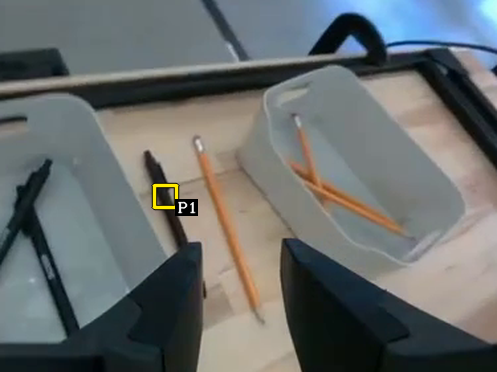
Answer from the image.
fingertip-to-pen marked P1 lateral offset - left: 0.043 meters
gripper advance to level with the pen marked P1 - 0.259 meters
